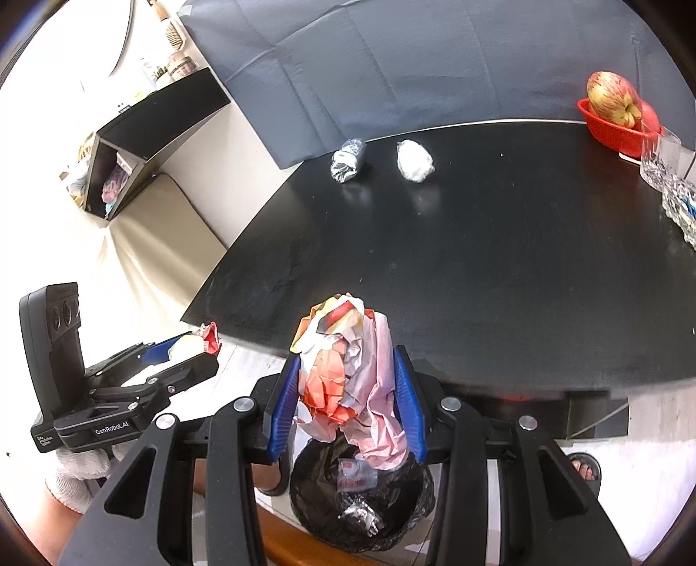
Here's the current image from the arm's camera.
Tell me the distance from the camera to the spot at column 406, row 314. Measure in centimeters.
21.4 centimeters

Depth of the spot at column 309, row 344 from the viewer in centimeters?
10.6 centimeters

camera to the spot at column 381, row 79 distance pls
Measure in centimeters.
40.2 centimeters

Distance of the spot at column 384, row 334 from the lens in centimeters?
10.8 centimeters

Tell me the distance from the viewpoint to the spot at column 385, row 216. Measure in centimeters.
31.7 centimeters

